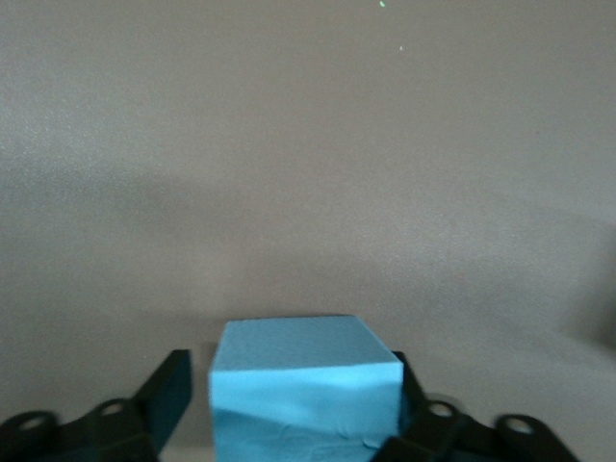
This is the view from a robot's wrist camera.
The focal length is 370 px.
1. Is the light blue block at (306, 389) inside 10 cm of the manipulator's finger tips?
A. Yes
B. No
A
